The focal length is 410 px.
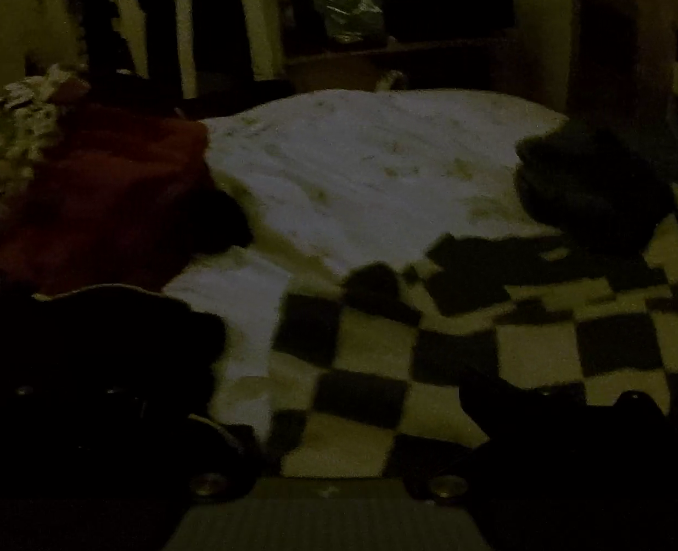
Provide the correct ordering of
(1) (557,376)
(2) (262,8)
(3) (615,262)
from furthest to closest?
(2) (262,8) → (3) (615,262) → (1) (557,376)

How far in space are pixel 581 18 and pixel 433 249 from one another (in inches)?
79.34

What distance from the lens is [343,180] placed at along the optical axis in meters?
0.560

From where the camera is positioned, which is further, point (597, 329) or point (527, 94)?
point (527, 94)

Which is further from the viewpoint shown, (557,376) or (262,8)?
(262,8)

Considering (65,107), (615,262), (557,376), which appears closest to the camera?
(557,376)

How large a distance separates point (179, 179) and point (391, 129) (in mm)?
411

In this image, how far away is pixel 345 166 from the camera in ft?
2.023

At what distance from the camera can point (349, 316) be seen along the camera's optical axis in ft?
0.932

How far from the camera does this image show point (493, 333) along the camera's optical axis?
26.3cm

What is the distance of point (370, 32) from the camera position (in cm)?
154.7

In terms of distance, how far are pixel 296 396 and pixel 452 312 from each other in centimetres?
13.0

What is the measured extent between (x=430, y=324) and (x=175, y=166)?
0.329 metres

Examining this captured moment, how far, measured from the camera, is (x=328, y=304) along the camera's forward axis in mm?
291

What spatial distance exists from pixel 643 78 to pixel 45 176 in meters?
2.058

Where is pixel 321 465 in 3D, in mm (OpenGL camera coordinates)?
(-9, -110, -220)

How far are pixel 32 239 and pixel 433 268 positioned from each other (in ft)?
1.314

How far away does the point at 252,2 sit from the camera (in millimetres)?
1435

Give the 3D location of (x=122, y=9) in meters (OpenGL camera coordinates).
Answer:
(-0.925, 1.148, -1.303)

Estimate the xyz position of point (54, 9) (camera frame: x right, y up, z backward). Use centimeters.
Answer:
(-126.9, 119.8, -120.3)

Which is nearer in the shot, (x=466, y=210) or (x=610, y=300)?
(x=610, y=300)

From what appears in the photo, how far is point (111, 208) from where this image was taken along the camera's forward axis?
363 mm

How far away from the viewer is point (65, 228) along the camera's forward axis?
1.144 ft
